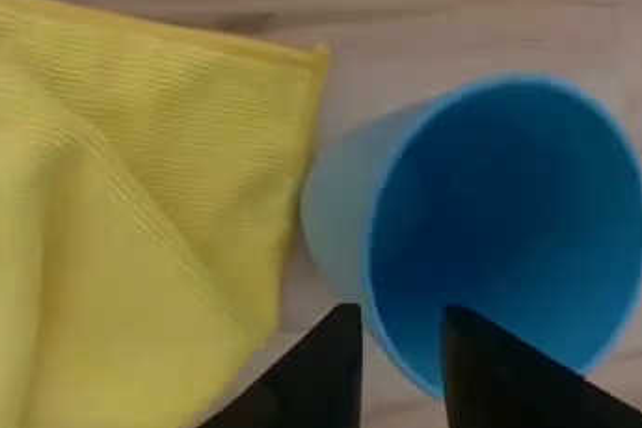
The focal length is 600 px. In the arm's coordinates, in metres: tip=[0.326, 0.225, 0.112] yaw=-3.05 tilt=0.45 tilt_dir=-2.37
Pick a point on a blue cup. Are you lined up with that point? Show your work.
Blue cup: pixel (477, 198)
Where the gripper would land: (262, 262)
Gap right in the picture ~ 0.067 m
Gap up in the picture ~ 0.024 m
Picture right, in the arm's axes = (cos(yaw), sin(yaw)) = (cos(-3.05), sin(-3.05)) = (-0.996, -0.091)
Picture up, in the arm's axes = (-sin(yaw), cos(yaw)) = (0.091, -0.996)
Move = gap right * picture right + gap up * picture up = 0.067 * (-0.996, -0.091) + 0.024 * (0.091, -0.996) = (-0.065, -0.030) m
Target = tip + move = (0.326, 0.225) + (-0.065, -0.030) = (0.261, 0.195) m
Distance to move = sqrt((-0.065)**2 + (-0.030)**2) = 0.072 m
Lined up (within 0.02 m)? 0.072 >= 0.02, so no
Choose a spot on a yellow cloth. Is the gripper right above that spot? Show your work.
Yellow cloth: pixel (26, 153)
Where the gripper would land: (262, 262)
Gap right in the picture ~ -0.074 m
Gap up in the picture ~ 0.038 m
Picture right, in the arm's axes = (cos(yaw), sin(yaw)) = (cos(-3.05), sin(-3.05)) = (-0.996, -0.091)
Picture up, in the arm's axes = (-sin(yaw), cos(yaw)) = (0.091, -0.996)
Move = gap right * picture right + gap up * picture up = -0.074 * (-0.996, -0.091) + 0.038 * (0.091, -0.996) = (0.077, -0.031) m
Target = tip + move = (0.326, 0.225) + (0.077, -0.031) = (0.403, 0.194) m
Distance to move = sqrt(0.077**2 + (-0.031)**2) = 0.083 m
Lined up (within 0.02 m)? 0.083 >= 0.02, so no
